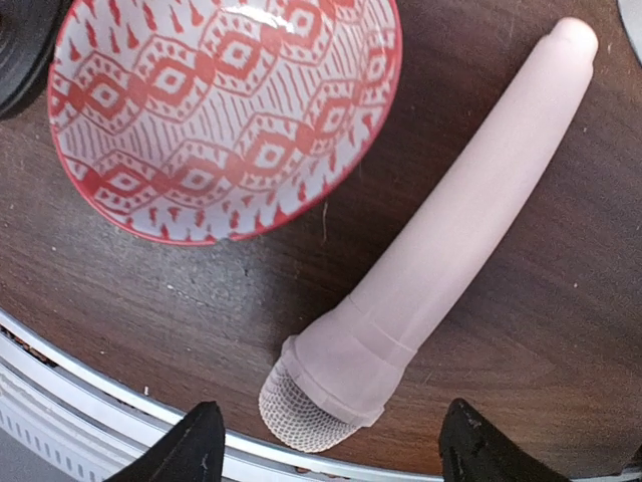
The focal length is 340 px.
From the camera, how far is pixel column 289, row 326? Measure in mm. 155 mm.
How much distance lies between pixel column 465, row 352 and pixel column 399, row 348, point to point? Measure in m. 0.066 m.
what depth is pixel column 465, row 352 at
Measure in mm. 160 mm.
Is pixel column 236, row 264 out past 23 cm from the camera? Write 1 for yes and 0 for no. 0
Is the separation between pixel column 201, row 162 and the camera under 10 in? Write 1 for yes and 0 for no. 1
